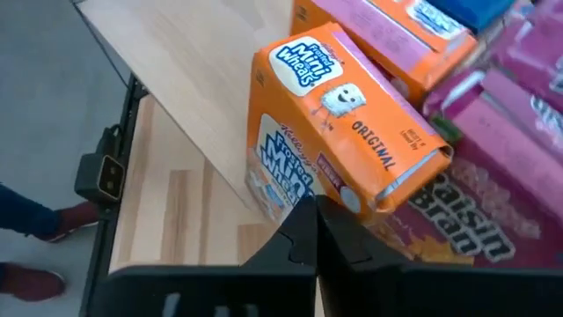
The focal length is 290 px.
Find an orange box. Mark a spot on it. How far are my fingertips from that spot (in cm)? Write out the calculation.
Where the fingertips would meet: pixel (313, 209), depth ≈ 10.9 cm
Orange box: pixel (343, 131), depth ≈ 8.7 cm
Ahead = object depth - fingertip depth = 8.7 - 10.9 = -2.2 cm
Right of the fingertips ≈ 0.7 cm
Down from the fingertips ≈ -2.7 cm
Straight-line distance = sqrt(ahead^2 + right^2 + down^2) = sqrt((-2.2)^2 + 0.7^2 + (-2.7)^2) = 3.6 cm
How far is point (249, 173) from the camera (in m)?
0.176
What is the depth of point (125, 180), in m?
0.354
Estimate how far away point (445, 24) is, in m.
0.112
